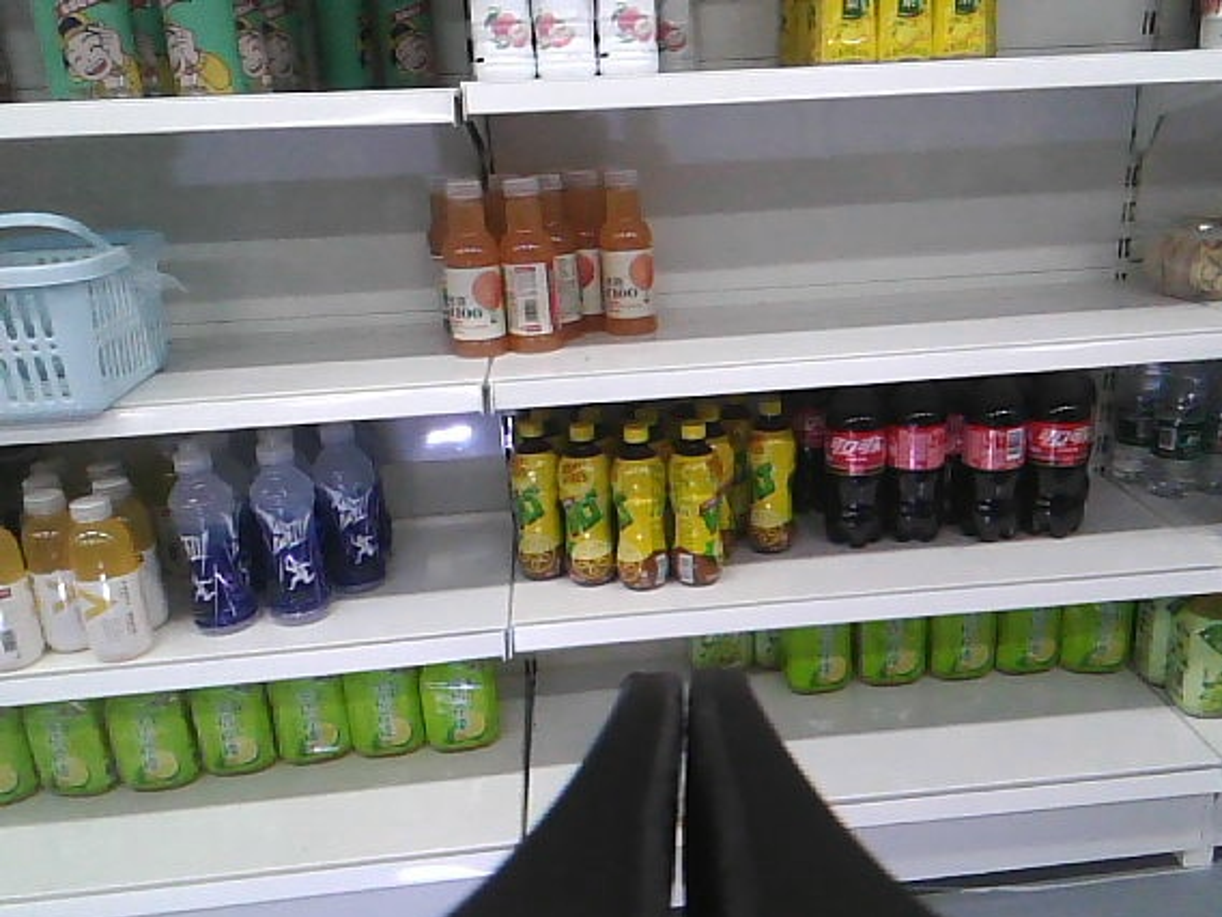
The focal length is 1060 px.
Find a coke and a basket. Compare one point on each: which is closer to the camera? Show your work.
Coke: at (853, 410), depth ≈ 136.4 cm
Basket: at (82, 328), depth ≈ 104.1 cm
Depths: 104.1 < 136.4
Closer to the camera: basket
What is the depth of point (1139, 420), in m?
1.56
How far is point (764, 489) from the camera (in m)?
1.38
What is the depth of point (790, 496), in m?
1.40
